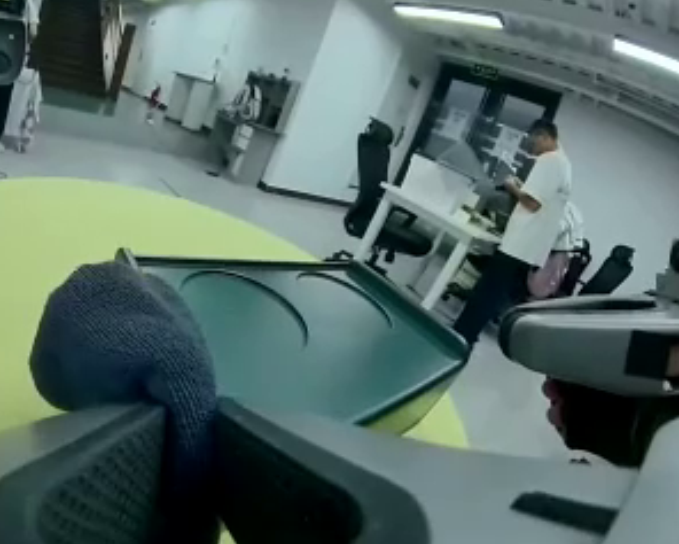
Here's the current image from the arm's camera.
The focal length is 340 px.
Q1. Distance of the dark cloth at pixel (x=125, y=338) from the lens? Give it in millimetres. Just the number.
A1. 82

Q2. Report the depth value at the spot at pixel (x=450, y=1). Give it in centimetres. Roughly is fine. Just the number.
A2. 347

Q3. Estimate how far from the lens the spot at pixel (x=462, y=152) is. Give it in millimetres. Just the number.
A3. 2308

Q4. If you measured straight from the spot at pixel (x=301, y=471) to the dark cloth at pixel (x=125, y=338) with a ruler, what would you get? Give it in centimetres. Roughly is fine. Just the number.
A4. 6

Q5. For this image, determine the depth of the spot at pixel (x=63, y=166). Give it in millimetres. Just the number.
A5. 2012

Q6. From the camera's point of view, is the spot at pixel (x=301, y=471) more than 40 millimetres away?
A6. Yes.

